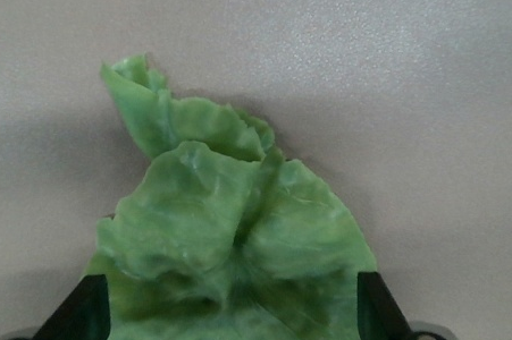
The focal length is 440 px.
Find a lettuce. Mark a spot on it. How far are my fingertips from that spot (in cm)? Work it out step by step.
Where the fingertips would meet: at (233, 281), depth: about 16.4 cm
Lettuce: at (233, 255), depth: about 16.5 cm
Forward = object depth - fingertip depth = 16.5 - 16.4 = 0.1 cm
Right of the fingertips: about 0.0 cm
Down from the fingertips: about -0.9 cm
Total distance = sqrt(forward^2 + right^2 + down^2) = sqrt(0.1^2 + 0.0^2 + (-0.9)^2) = 0.9 cm
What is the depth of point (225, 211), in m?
0.157
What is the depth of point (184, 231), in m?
0.157
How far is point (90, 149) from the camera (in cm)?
16.8
